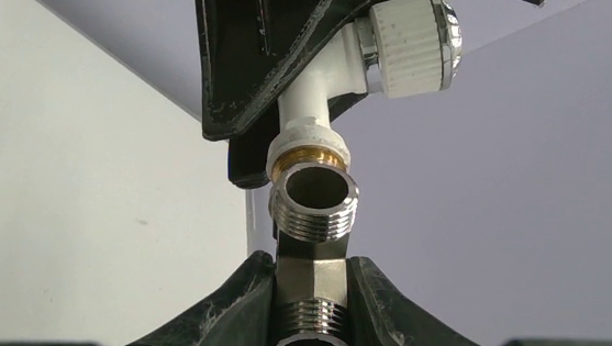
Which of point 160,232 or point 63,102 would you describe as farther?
point 160,232

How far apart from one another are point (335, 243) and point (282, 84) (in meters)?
0.07

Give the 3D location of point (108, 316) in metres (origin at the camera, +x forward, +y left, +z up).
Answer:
(0.609, 0.256, -0.187)

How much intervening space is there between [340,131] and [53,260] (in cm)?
59.0

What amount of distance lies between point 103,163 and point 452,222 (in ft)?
1.81

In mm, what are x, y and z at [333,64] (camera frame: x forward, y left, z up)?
(183, -11, 41)

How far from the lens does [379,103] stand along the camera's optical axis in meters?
0.96

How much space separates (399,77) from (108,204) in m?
0.60

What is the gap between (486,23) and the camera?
829 millimetres

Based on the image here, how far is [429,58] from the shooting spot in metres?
0.18

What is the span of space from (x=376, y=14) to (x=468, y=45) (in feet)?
2.51

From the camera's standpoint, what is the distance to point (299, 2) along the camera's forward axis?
0.19 metres

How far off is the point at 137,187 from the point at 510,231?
22.87 inches

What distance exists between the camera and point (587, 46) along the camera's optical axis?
768 mm

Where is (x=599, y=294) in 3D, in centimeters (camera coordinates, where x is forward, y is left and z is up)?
(61.7, -39.7, -16.5)

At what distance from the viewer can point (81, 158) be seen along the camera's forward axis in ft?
2.19

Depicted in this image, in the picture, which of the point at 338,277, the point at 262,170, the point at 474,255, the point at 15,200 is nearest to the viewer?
the point at 338,277

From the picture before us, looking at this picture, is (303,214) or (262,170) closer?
(303,214)

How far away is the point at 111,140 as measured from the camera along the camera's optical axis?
731 millimetres

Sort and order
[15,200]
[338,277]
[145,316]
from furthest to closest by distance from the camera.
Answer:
[145,316] → [15,200] → [338,277]

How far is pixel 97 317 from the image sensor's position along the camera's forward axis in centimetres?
59.4

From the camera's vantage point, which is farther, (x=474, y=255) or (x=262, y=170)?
(x=474, y=255)

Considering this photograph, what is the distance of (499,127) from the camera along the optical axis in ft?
2.61
